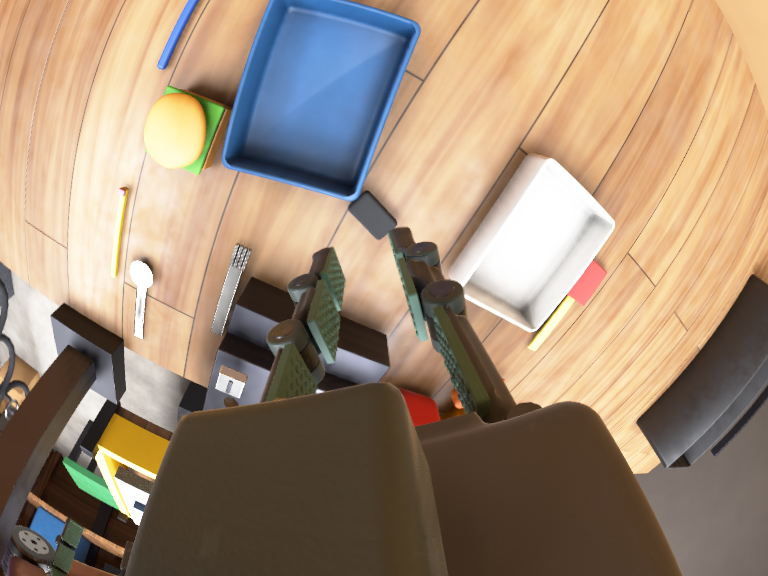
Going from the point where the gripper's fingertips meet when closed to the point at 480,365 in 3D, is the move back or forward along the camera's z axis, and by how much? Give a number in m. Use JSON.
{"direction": "back", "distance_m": 0.091}

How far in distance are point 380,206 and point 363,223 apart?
0.024 meters

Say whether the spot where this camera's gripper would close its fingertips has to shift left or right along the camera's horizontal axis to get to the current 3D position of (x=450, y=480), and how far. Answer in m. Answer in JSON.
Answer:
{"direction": "right", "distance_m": 0.019}

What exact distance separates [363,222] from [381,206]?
2.4 centimetres

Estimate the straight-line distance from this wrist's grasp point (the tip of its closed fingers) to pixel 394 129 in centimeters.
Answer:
18.3

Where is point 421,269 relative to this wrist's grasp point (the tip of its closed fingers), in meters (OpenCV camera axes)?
(0.025, 0.000, -0.036)

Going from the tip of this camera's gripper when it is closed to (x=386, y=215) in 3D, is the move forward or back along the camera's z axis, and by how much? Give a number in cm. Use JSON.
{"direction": "forward", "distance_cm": 14.0}

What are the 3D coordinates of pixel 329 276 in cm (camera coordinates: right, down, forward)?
(-2.7, -0.6, 16.0)

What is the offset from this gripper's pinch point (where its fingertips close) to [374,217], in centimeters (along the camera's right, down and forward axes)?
(0.0, -6.1, 14.0)

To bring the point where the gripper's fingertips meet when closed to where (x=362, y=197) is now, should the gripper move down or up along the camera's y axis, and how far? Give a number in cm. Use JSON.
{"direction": "up", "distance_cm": 7.9}

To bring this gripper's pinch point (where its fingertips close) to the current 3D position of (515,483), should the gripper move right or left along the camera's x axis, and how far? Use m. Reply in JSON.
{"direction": "right", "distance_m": 0.028}

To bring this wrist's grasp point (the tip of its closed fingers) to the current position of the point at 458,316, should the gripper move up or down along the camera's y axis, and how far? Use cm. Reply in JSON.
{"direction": "down", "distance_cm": 1.8}

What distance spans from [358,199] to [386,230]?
42 mm

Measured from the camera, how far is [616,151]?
29.6 cm

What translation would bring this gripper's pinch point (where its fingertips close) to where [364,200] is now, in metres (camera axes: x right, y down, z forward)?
(-0.010, -0.076, 0.131)

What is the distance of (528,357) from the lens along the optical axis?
445mm

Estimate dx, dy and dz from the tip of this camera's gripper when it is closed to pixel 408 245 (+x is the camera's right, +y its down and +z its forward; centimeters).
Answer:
(2.1, -1.3, -1.5)

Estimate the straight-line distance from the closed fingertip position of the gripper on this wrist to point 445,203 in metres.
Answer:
0.186

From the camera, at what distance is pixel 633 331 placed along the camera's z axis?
44.7cm

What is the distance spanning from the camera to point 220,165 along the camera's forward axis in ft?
0.930
